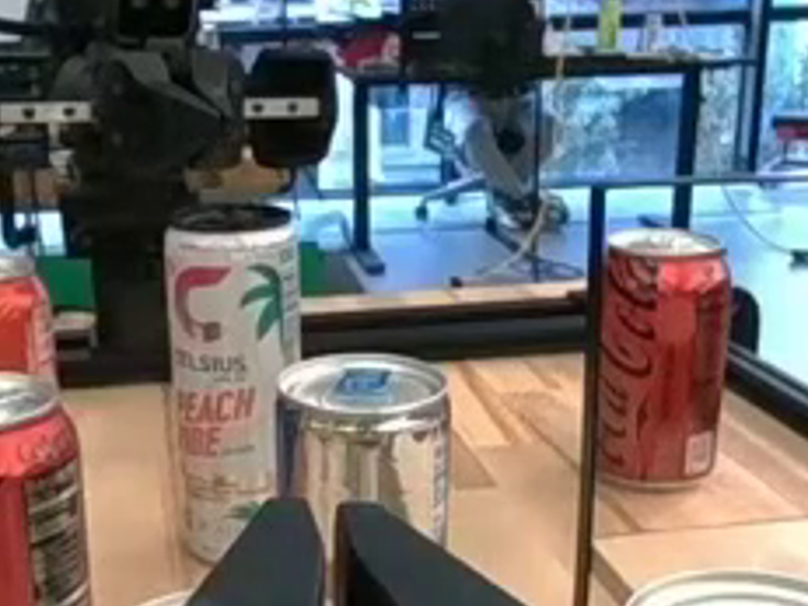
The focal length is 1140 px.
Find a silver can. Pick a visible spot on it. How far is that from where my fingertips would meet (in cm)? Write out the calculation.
Where the fingertips would meet: at (350, 565), depth ≈ 10.9 cm
Silver can: at (365, 415), depth ≈ 31.9 cm
Forward = object depth − fingertip depth = 31.9 − 10.9 = 21.0 cm
Right of the fingertips ≈ 2.5 cm
Down from the fingertips ≈ -0.6 cm
Distance = √(forward² + right² + down²) = √(21.0² + 2.5² + (-0.6)²) = 21.2 cm
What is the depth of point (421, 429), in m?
0.322
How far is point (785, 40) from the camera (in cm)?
387.3
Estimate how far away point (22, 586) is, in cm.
36.5
